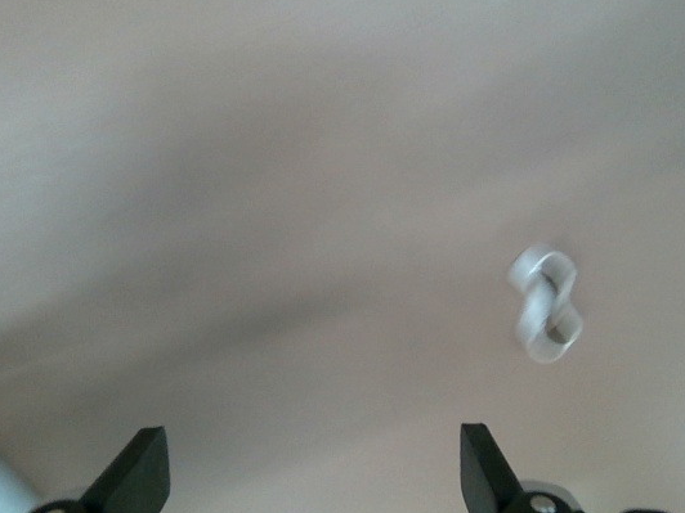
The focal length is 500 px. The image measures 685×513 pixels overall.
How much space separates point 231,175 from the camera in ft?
0.91

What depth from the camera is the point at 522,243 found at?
30.1 centimetres

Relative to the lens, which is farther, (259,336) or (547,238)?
(259,336)

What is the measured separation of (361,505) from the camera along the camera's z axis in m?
0.39

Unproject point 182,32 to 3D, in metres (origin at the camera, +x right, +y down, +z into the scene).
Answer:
(-0.079, -0.111, 0.246)

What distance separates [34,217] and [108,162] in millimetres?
58

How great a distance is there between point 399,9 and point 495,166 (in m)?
0.10

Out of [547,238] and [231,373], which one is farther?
[231,373]

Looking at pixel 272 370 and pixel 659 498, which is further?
pixel 659 498

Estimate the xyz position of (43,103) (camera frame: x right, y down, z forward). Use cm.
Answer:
(-15.5, -8.0, 25.8)

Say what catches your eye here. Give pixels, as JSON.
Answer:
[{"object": "rubber band", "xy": [546, 305]}]

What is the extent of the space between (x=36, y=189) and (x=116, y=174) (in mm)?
46

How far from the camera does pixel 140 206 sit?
28.3 centimetres

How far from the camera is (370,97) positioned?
0.26 metres

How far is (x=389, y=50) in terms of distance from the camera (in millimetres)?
252

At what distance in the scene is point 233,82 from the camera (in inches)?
10.10

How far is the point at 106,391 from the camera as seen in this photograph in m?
0.34

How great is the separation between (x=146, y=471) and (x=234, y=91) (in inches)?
7.51
